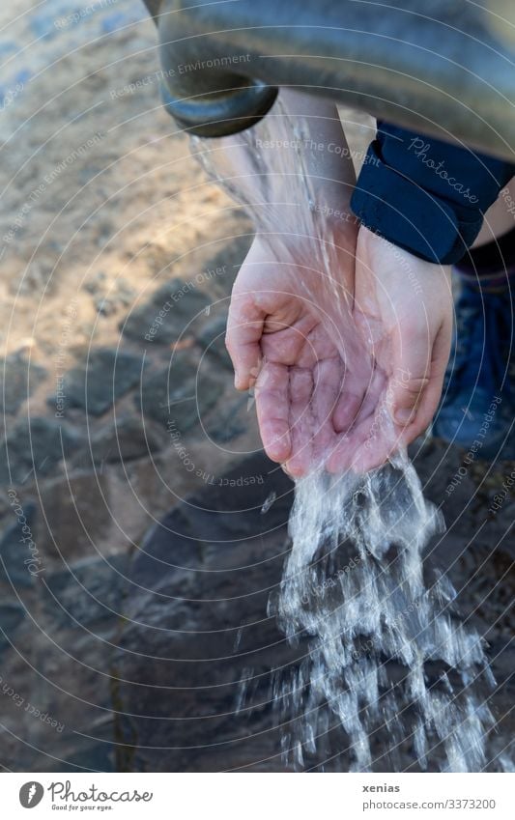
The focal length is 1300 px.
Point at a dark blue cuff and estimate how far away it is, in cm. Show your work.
Pixel: (426, 192)
Edge pixels: (358, 179), (488, 206)
Apparent span = √((488 − 358)² + (206 − 179)²) = 133 px
Physical span ≈ 9.0 cm
Depth = focal length × physical span ÷ apparent span = 1300 × 9.0 ÷ 133 = 88.0 cm
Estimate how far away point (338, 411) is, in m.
0.972
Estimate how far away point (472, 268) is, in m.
1.115
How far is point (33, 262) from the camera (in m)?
1.254
